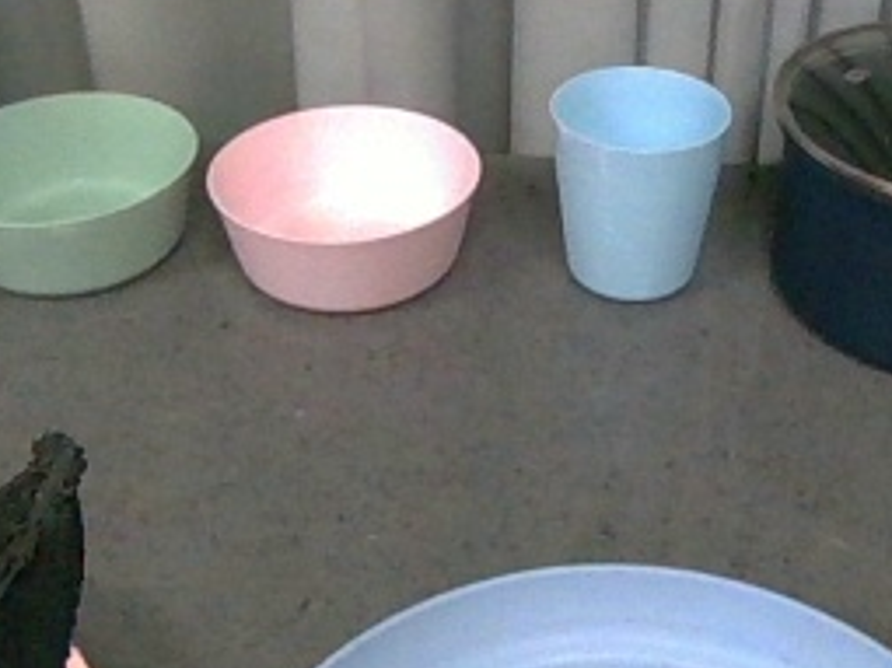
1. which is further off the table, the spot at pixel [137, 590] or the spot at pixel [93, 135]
the spot at pixel [93, 135]
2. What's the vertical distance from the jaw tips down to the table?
279 mm
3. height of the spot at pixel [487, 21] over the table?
62 mm
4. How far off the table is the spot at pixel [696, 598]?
26 mm
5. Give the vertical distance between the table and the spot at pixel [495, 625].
22 mm
